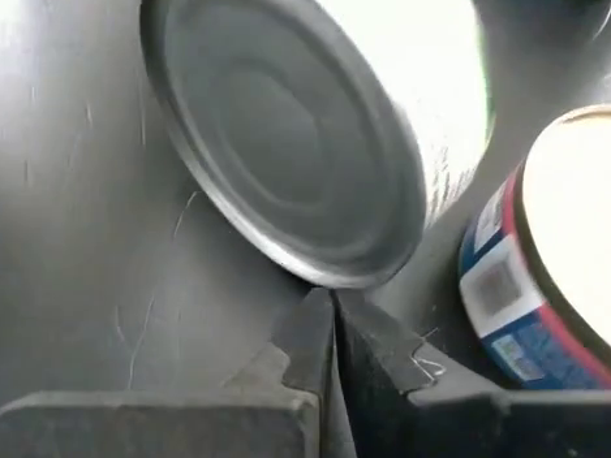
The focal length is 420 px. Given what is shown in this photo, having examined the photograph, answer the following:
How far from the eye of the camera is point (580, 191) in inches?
4.23

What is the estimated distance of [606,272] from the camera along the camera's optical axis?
0.097 metres

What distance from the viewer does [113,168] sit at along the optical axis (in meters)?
0.137

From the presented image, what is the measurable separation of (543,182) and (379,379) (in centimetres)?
7.2

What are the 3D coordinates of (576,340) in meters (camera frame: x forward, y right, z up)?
(0.093, 0.060, -0.025)

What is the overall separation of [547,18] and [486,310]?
0.592 ft

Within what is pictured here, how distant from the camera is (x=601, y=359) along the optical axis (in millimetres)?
91

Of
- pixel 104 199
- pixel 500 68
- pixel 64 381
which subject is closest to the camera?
pixel 64 381

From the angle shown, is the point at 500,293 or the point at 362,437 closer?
the point at 362,437

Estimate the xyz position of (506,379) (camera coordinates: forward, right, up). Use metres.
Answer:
(0.121, 0.057, -0.043)

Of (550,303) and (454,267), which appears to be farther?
(454,267)

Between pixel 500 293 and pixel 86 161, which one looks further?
pixel 86 161

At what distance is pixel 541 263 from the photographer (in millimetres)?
96

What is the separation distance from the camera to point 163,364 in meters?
0.111

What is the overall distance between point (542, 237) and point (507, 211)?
0.013 m

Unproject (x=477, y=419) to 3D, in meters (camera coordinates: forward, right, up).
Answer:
(0.039, 0.016, -0.018)

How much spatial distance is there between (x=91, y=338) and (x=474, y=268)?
0.109 m

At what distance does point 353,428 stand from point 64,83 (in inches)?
5.95

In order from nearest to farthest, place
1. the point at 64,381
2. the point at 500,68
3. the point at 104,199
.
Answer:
the point at 64,381, the point at 104,199, the point at 500,68

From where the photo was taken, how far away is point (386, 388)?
0.064 metres

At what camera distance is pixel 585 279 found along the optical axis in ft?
0.311

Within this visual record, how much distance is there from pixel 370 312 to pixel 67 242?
92mm

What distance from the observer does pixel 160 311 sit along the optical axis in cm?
11.7
